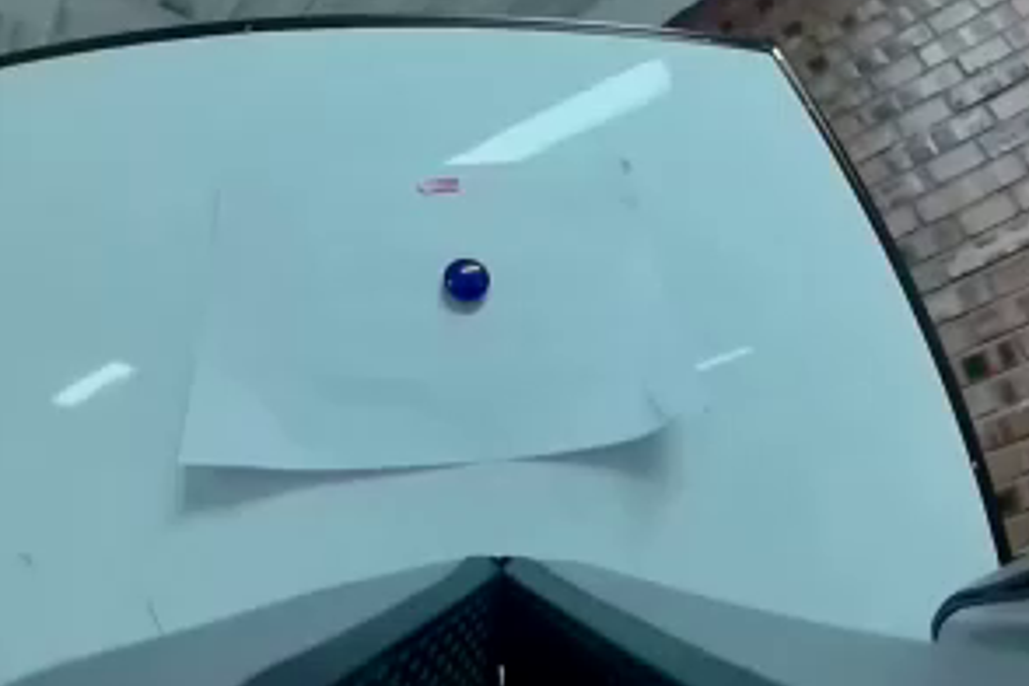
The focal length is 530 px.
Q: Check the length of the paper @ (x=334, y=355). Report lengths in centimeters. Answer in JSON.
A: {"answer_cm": 30.0}
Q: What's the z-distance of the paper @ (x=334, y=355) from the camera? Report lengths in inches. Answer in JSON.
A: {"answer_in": 11.9}
